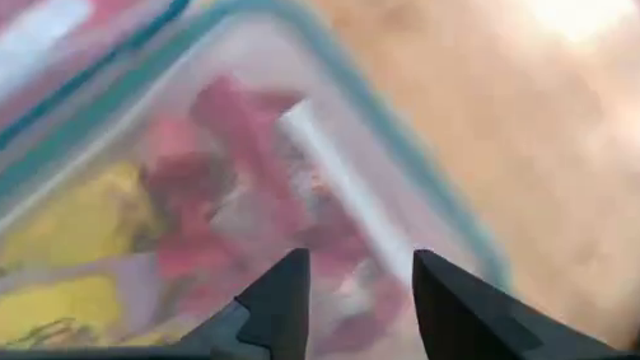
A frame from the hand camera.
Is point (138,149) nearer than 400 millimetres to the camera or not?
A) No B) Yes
B
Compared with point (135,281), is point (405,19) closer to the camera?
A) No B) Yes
A
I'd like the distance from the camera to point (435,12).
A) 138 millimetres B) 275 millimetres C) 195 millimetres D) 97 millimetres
B
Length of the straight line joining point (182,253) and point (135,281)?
27 millimetres
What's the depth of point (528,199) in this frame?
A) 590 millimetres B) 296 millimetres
B
